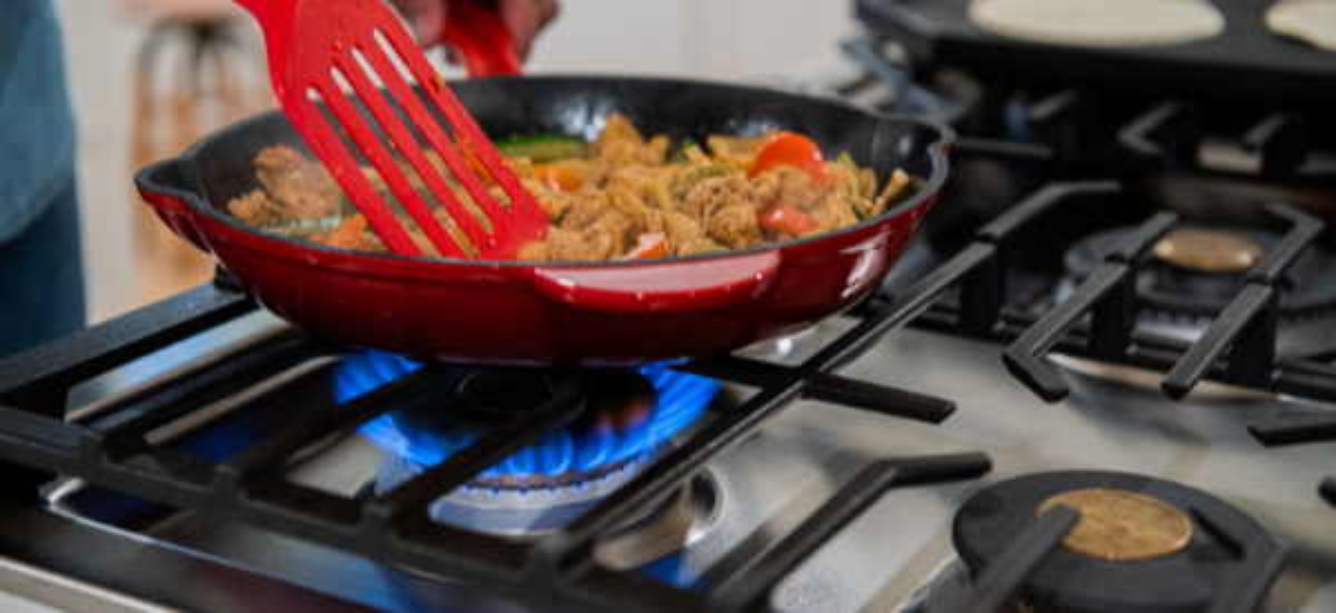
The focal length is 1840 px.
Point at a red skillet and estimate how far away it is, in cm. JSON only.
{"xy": [564, 293], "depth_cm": 59.5}
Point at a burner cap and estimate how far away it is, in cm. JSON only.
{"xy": [1123, 524], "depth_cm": 61.8}
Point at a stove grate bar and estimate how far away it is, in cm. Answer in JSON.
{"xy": [764, 406], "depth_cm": 63.6}
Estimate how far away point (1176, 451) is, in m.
0.73
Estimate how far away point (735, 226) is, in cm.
72.2
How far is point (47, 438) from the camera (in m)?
0.62
